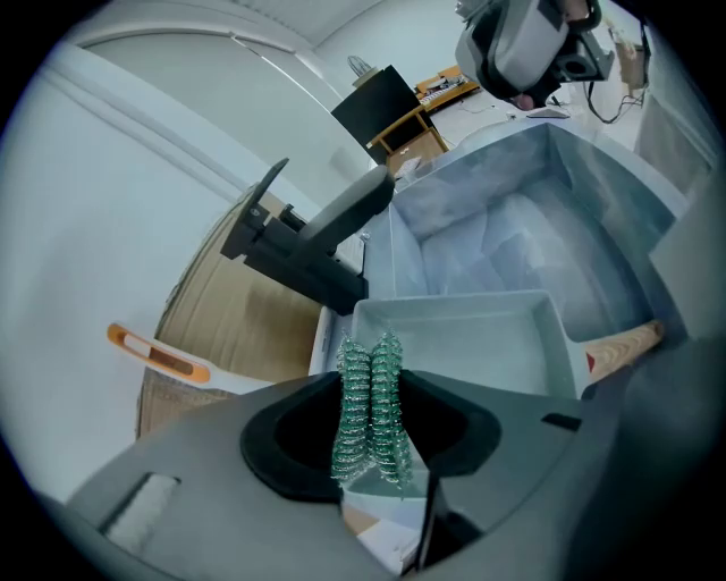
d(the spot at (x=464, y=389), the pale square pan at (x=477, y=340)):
11.2cm
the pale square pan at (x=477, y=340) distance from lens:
14.9cm
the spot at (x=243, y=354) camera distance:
16.8cm
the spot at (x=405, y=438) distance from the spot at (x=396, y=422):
1.2cm
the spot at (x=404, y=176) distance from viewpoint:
30.8cm
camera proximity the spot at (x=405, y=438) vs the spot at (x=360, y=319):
the spot at (x=405, y=438)
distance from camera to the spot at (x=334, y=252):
21.6cm
